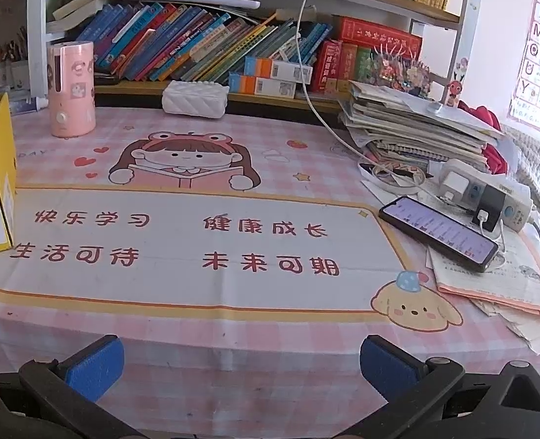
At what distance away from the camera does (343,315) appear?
0.996 feet

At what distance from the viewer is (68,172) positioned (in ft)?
1.435

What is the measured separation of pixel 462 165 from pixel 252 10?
547mm

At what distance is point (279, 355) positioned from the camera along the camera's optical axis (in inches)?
10.33

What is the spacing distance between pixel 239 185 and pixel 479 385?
41.3 cm

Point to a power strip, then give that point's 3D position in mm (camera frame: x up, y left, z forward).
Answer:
[512, 213], at (17, -373, 476)

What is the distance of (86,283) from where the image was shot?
28.1 centimetres

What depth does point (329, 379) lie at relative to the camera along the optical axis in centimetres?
27.6

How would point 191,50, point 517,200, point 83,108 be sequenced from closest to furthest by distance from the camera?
point 517,200, point 83,108, point 191,50

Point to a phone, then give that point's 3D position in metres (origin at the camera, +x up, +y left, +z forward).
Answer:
[438, 232], at (-0.012, -0.209, 0.423)

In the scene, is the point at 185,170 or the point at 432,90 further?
the point at 432,90

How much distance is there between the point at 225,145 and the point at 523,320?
0.490 metres

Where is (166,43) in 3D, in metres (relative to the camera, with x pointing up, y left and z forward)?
(0.392, 0.217, 0.721)

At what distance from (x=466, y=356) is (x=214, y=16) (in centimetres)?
75.6

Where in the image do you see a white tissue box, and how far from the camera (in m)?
(195, 97), 0.647 m

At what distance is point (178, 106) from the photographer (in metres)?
0.655

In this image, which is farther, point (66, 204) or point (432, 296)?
point (66, 204)

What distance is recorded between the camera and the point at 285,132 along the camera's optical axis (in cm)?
67.9

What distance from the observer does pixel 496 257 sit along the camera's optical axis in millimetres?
406

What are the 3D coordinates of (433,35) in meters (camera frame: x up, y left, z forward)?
(0.536, -0.477, 0.896)
